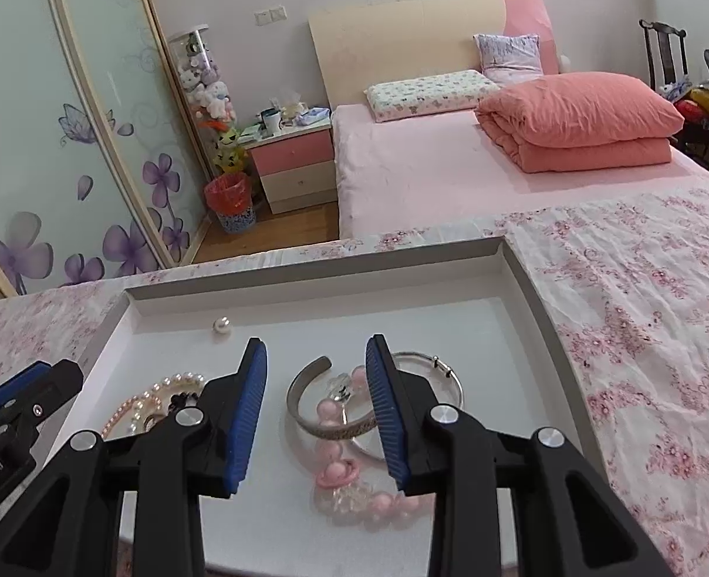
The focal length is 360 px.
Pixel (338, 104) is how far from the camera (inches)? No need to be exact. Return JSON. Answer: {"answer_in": 75}
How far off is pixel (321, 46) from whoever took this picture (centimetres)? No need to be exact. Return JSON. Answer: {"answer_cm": 168}
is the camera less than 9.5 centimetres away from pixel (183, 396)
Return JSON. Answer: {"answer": false}
